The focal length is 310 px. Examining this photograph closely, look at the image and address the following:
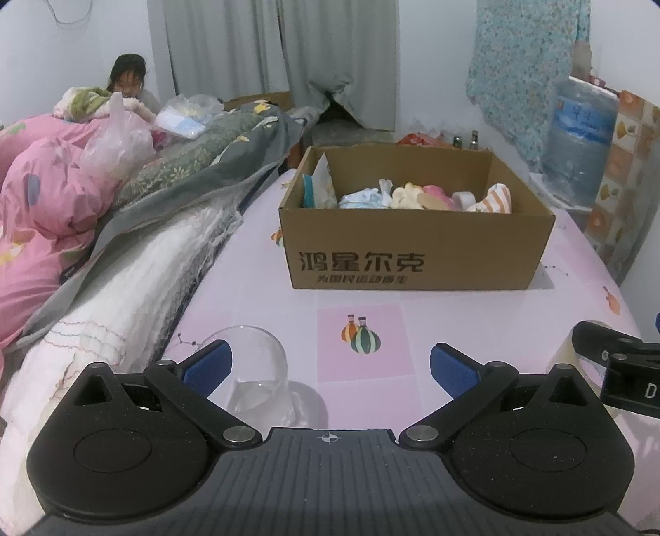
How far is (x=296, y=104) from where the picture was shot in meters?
2.571

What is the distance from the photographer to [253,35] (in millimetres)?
2053

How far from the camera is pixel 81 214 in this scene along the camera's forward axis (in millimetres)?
399

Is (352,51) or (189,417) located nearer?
(189,417)

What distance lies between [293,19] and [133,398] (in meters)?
3.006

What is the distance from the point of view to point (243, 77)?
232.9 centimetres

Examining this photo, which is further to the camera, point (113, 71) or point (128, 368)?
point (113, 71)

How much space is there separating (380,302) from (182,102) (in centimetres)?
74.9

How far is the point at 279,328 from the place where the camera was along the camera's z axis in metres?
0.326

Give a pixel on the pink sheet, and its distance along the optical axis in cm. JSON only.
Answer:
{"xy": [474, 313], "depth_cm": 32.6}

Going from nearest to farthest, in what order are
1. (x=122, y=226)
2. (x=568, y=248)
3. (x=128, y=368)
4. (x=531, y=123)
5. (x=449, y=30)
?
1. (x=128, y=368)
2. (x=122, y=226)
3. (x=568, y=248)
4. (x=531, y=123)
5. (x=449, y=30)

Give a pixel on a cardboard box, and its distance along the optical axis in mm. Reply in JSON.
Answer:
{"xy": [417, 248], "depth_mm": 315}

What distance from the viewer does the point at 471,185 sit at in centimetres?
46.7

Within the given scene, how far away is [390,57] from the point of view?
2066 millimetres

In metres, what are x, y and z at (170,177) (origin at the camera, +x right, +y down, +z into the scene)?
(-0.288, -0.174, 0.481)

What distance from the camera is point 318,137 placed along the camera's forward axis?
249.8cm

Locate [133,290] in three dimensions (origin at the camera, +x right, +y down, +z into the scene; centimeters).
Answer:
(-22.0, 1.7, 29.3)

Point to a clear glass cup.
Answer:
(258, 371)

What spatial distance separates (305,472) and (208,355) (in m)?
0.077

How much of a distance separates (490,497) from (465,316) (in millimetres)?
309
